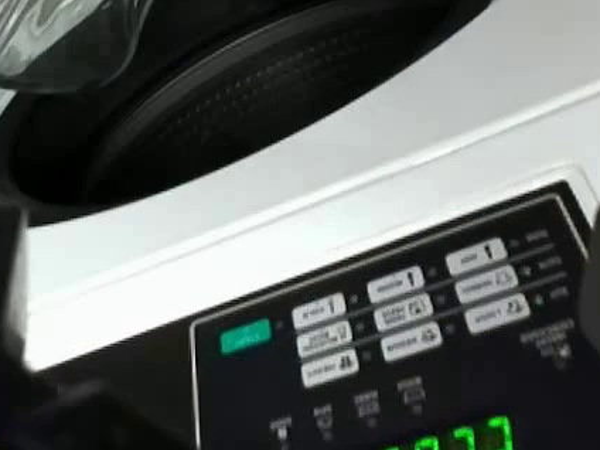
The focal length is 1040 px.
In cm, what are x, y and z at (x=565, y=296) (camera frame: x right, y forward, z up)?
(9.6, 41.5, -2.5)

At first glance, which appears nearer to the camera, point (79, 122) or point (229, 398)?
point (229, 398)

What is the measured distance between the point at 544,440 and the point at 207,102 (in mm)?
685

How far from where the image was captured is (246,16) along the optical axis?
0.999 meters

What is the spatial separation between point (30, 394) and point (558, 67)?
0.464 metres

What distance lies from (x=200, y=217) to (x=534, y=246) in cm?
18.3

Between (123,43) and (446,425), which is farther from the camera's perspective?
(123,43)

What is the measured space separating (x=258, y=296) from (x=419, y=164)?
0.102 meters

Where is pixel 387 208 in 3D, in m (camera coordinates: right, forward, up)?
(0.038, 0.496, 0.008)

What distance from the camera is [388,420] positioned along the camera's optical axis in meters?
0.402

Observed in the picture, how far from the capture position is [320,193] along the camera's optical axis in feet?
1.729

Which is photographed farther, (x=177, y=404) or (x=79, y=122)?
(x=79, y=122)

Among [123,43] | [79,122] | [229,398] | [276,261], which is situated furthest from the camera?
[79,122]

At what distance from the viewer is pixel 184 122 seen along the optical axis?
100.6 centimetres

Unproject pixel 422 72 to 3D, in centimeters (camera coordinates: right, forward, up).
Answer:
(6.5, 58.0, 8.3)

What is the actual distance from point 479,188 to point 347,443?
141mm

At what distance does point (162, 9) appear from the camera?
987 millimetres

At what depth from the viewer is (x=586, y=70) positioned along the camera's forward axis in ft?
1.701

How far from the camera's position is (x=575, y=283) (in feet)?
1.371

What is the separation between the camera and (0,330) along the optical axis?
0.123m

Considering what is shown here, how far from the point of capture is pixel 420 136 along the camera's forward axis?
0.532 meters

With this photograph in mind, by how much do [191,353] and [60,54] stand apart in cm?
38.2

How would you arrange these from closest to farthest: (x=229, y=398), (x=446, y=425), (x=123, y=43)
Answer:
(x=446, y=425) → (x=229, y=398) → (x=123, y=43)
